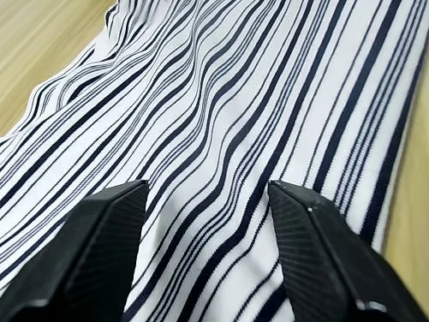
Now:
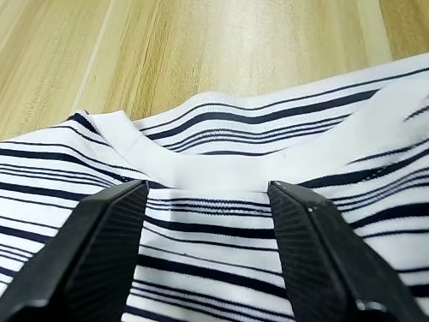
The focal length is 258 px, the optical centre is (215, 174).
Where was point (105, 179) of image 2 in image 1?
hidden
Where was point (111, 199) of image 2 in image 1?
on the gripper
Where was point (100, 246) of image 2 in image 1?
on the gripper
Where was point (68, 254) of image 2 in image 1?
on the gripper
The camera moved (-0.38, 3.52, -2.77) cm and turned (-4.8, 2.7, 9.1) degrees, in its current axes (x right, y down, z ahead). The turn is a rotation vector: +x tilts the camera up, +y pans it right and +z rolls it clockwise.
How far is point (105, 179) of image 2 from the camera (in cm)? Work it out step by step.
Same point in image 1: hidden, so can't triangulate
Depth by eye ~ 14.0 cm
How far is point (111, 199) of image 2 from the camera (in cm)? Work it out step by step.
Same point in image 1: it moves with the camera, so can't triangulate
Depth by eye ~ 7.3 cm
